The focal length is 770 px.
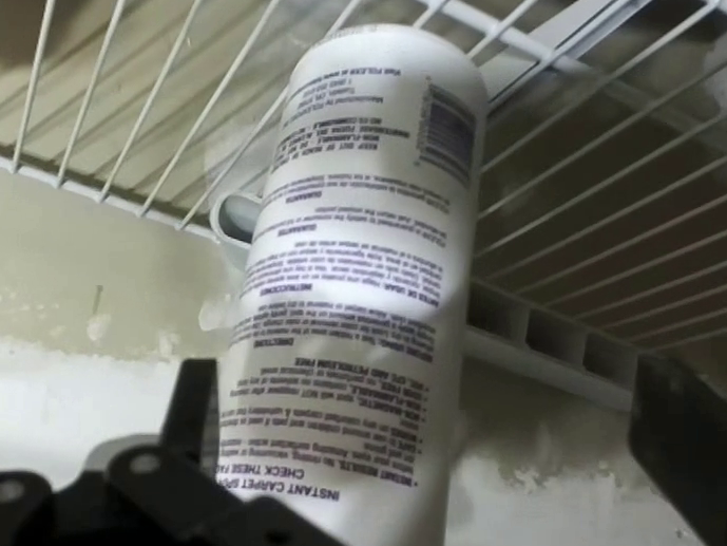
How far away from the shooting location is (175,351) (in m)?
0.475

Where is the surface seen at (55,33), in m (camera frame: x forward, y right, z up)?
(0.322, -0.132, 0.103)

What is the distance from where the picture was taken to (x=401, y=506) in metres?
0.216

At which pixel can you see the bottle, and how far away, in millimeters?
[352,251], 243 millimeters

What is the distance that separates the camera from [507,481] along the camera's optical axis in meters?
0.559

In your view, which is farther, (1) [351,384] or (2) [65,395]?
(2) [65,395]

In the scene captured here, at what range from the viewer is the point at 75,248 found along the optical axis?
462 millimetres

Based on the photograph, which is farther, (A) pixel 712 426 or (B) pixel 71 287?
(B) pixel 71 287

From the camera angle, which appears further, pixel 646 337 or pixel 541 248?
pixel 646 337

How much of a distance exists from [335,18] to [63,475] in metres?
0.292

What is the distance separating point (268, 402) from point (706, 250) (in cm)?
28.5

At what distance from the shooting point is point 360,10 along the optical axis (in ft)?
0.954

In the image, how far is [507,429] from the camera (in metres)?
0.574

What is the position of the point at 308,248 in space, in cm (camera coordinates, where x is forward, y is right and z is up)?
(24.7, -1.8, 0.8)

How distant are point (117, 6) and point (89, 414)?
0.243 metres

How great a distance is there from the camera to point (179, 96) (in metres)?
0.357

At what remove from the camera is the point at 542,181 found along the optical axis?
38.0 centimetres

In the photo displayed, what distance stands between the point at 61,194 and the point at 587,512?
0.433 metres
